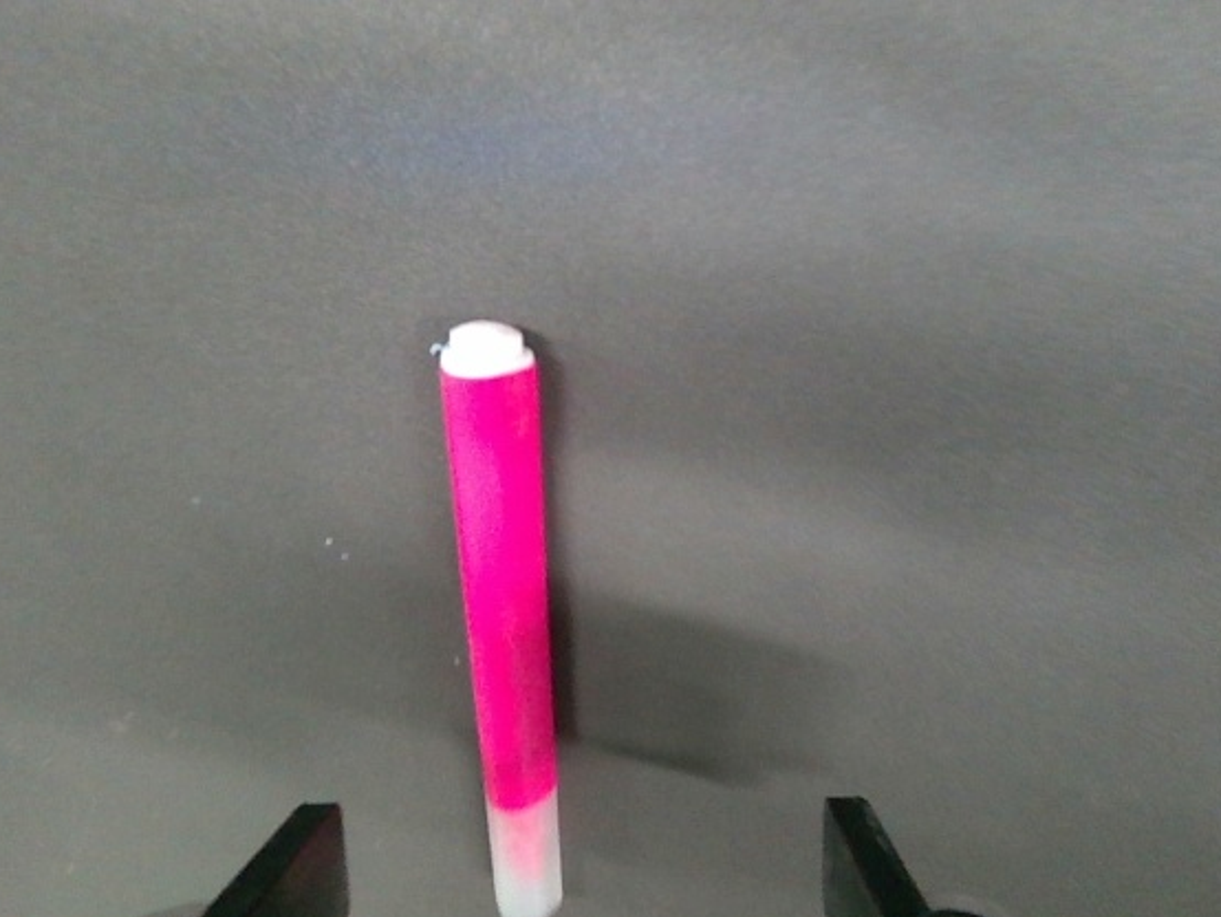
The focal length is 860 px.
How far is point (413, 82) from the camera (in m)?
0.13
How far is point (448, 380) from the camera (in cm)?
13.6
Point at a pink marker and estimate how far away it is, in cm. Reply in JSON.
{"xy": [485, 362], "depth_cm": 13.5}
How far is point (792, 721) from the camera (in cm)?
17.1
